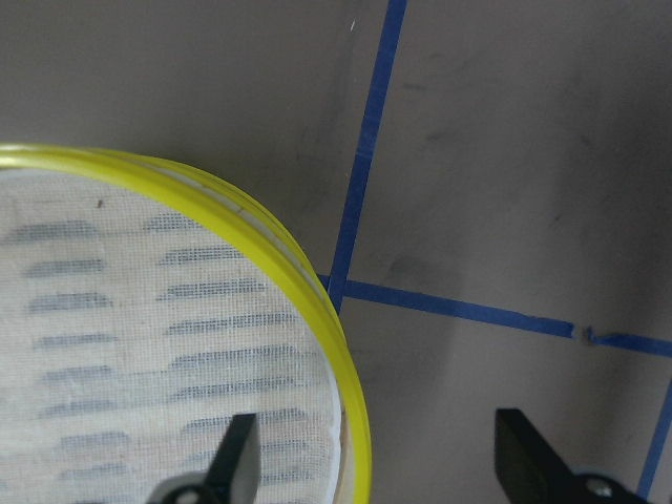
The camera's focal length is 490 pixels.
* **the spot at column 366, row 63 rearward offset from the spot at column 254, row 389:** 7.2cm
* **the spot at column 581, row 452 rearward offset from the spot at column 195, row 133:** 5.6cm
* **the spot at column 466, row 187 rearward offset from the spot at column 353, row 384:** 11.0cm
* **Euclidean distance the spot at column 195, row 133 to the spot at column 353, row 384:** 16.5cm
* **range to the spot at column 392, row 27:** 26.9cm
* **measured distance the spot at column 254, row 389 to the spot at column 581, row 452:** 24.2cm
